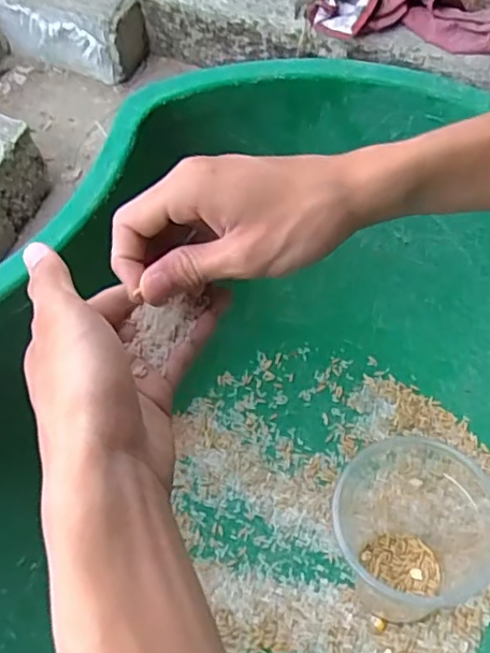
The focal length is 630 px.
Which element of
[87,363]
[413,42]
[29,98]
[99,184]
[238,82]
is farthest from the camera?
[29,98]

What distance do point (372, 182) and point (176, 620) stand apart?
0.689 feet

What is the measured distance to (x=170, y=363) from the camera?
1.107 feet

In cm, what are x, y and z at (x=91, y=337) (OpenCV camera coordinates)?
(-6.5, 0.5, 26.8)

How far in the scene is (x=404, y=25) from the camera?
108.4cm

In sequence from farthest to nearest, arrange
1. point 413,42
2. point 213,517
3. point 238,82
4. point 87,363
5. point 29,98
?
point 29,98 > point 413,42 > point 213,517 > point 238,82 > point 87,363

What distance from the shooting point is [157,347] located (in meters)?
0.342

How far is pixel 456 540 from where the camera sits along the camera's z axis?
44.4cm

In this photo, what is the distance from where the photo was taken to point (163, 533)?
252mm

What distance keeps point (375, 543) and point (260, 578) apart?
8.5 centimetres

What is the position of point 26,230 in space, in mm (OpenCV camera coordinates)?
(-405, -179, 1170)

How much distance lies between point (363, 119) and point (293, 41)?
2.700 ft

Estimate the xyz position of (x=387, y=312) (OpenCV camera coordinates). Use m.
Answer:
(0.120, -0.012, 0.525)

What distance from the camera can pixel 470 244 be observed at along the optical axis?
466 mm

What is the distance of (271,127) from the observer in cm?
44.2

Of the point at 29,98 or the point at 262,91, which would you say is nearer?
the point at 262,91

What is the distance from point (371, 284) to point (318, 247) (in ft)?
0.739

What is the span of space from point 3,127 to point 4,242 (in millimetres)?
198

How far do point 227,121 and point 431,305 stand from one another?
219mm

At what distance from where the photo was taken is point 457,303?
49.2 cm

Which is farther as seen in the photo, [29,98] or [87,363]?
[29,98]

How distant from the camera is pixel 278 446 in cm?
49.3

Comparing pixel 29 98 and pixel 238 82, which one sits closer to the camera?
pixel 238 82
